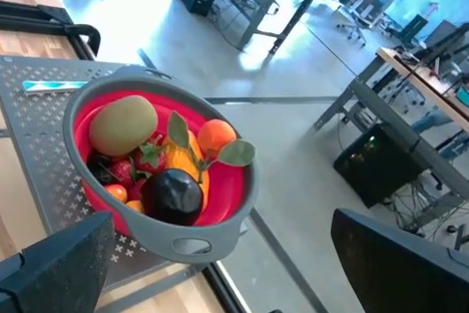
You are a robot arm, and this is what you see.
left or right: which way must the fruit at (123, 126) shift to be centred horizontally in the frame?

right

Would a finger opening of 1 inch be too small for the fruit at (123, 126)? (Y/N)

Y

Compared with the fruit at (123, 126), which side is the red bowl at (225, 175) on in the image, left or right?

right

